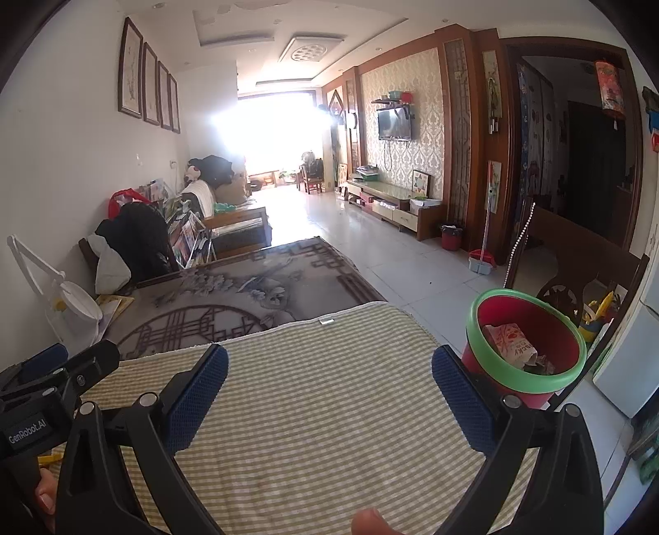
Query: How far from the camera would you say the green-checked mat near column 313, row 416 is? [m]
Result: 0.30m.
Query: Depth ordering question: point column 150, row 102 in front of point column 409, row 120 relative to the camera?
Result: Yep.
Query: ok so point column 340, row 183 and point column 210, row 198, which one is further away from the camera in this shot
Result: Point column 340, row 183.
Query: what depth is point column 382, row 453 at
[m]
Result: 0.24m.
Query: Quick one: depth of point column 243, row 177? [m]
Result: 3.25m.
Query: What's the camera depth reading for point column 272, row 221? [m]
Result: 3.46m.
